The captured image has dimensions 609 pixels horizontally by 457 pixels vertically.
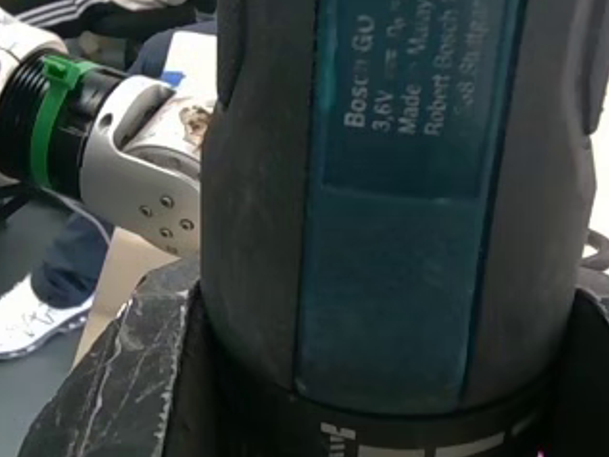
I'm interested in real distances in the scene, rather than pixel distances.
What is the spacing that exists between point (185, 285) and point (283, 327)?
0.048 ft

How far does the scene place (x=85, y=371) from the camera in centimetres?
6.7

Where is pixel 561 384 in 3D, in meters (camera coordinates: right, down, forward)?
(0.027, 0.016, 0.079)

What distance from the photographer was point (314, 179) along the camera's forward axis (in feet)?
0.201

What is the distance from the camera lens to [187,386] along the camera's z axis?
6.7 cm

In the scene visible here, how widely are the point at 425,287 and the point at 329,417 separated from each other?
0.65 inches

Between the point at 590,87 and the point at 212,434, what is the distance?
50 millimetres

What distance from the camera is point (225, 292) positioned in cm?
7.0

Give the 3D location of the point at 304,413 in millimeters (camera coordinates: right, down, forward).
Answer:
(0, 17, 71)

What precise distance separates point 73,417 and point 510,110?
1.69 inches

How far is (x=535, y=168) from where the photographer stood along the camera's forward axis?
0.060m

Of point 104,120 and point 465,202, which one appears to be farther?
point 104,120

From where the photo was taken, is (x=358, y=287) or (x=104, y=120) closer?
(x=358, y=287)

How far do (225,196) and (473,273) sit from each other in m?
0.022

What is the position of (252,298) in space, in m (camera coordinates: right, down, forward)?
(-0.005, 0.006, 0.068)

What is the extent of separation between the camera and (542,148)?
60 millimetres

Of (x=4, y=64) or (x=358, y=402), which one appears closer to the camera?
(x=358, y=402)

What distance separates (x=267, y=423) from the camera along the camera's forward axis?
0.074 m

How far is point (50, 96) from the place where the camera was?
28.3cm

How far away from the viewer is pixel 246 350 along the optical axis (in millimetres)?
71

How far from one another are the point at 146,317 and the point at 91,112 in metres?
0.222
